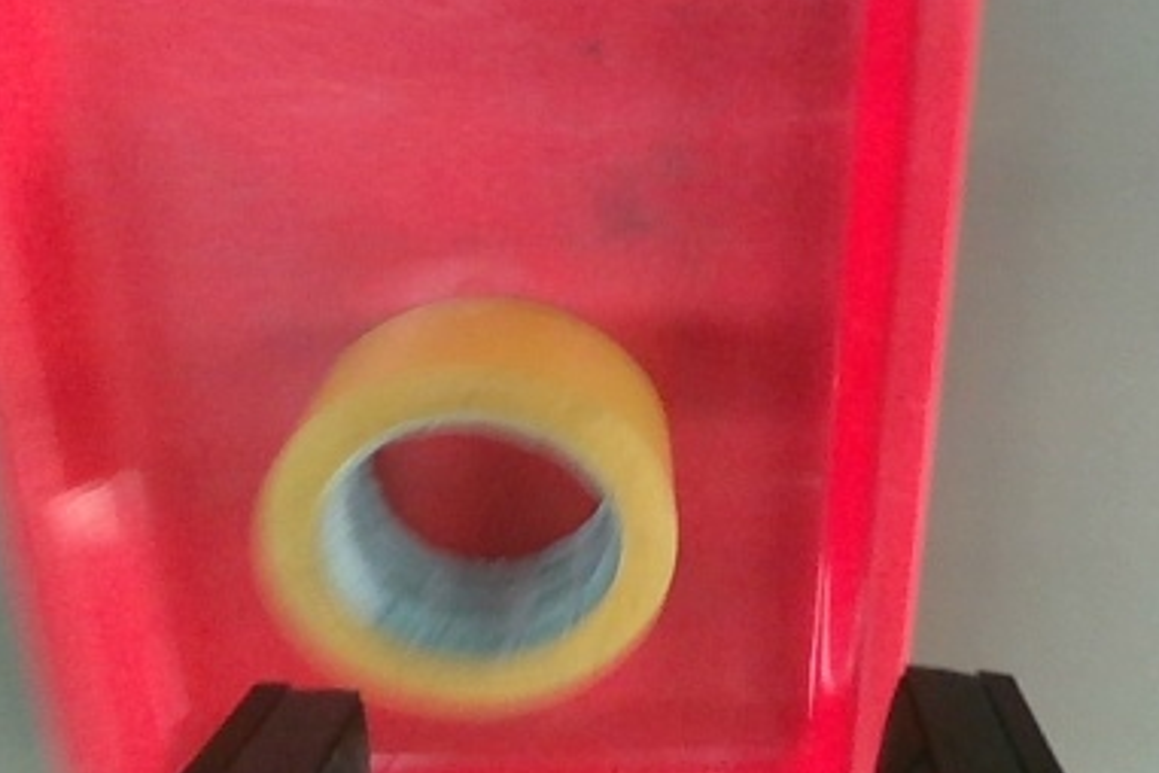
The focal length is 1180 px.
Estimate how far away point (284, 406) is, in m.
0.35
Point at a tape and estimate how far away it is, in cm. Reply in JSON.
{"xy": [485, 369], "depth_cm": 30.8}
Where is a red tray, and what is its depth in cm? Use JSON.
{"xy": [180, 77], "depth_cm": 31.4}
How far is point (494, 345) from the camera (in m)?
0.32
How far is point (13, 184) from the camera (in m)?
0.31
